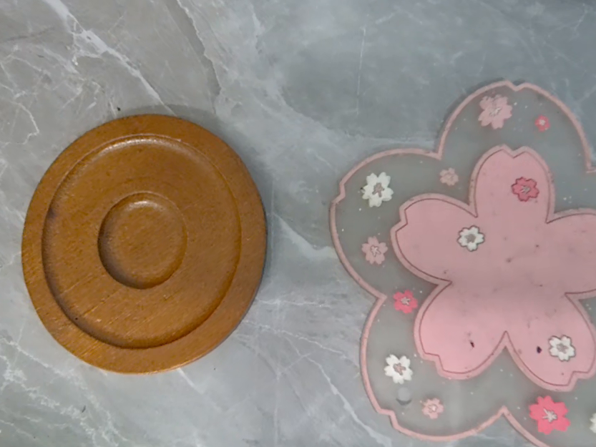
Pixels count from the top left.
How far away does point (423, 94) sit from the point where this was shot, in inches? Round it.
approximately 9 in
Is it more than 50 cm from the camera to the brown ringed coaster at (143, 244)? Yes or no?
no
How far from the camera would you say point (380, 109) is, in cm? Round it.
approximately 23 cm
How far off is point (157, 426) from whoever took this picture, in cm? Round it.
approximately 20 cm
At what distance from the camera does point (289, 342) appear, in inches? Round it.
approximately 8 in
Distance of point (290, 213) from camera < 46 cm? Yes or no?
yes
